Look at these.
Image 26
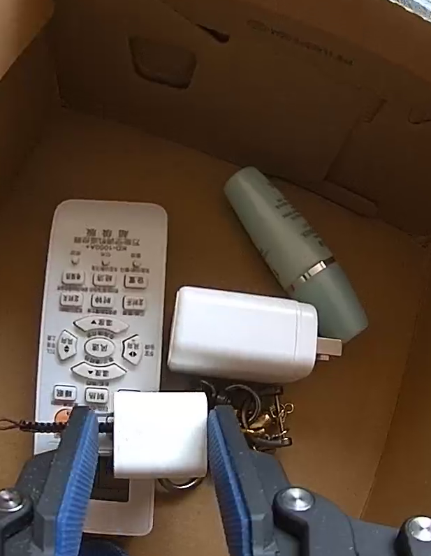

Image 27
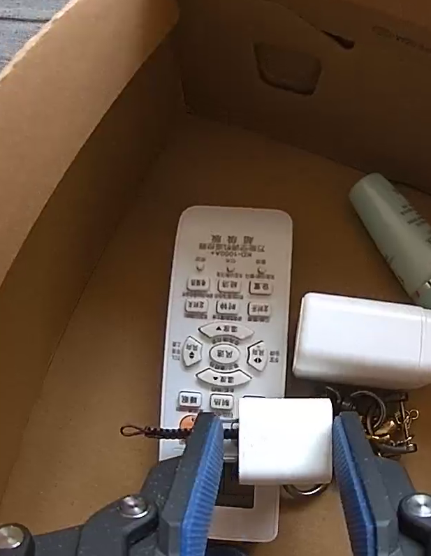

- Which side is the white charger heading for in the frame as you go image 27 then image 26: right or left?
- left
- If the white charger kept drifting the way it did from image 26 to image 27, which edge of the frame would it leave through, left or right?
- right
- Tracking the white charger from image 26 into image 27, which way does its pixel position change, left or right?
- right
